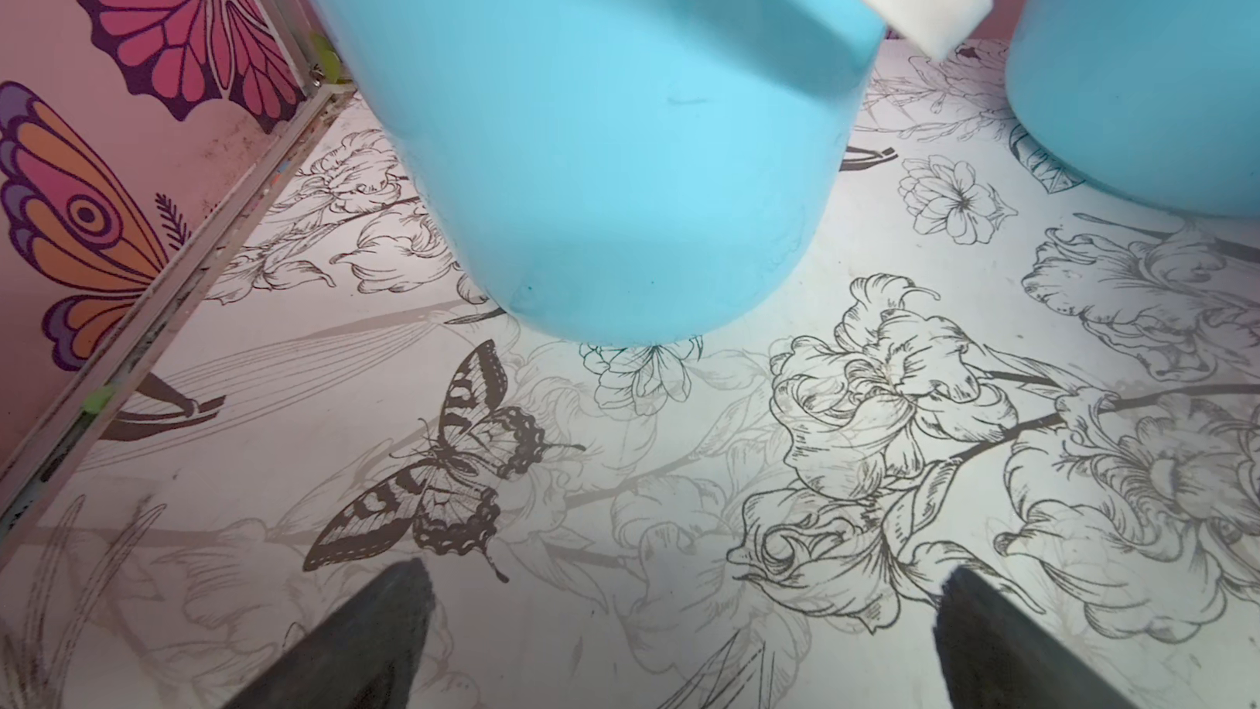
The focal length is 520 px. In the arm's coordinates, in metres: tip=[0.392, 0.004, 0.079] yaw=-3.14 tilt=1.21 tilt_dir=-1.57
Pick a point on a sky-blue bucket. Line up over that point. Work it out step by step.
Sky-blue bucket: pixel (591, 128)
Going straight down, the gripper lands at: (684, 670)
Offset right in the picture: about -0.021 m
Offset up in the picture: about 0.080 m
Picture right, in the arm's axes = (cos(yaw), sin(yaw)) = (cos(-3.14), sin(-3.14)) = (-1.000, -0.002)
Picture up, in the arm's axes = (-sin(yaw), cos(yaw)) = (0.002, -1.000)
Move = offset right * picture right + offset up * picture up = -0.021 * (-1.000, -0.002) + 0.080 * (0.002, -1.000) = (0.021, -0.080) m
Goal = tip + move = (0.392, 0.004) + (0.021, -0.080) = (0.413, -0.076) m
Distance to move = sqrt(0.021^2 + (-0.080)^2) = 0.083 m
Lined up before the move (within 0.02 m)? 0.083 >= 0.02, so no
